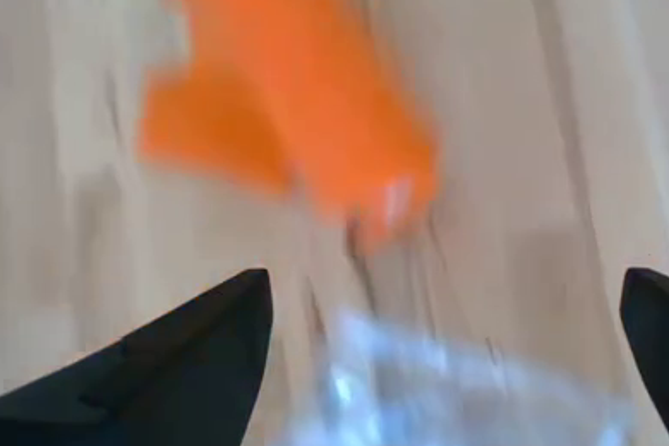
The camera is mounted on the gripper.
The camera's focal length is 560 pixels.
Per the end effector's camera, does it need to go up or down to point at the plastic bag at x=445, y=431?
Move the hand down.

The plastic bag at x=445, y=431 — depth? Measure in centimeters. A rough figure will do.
I'd say 30 cm.

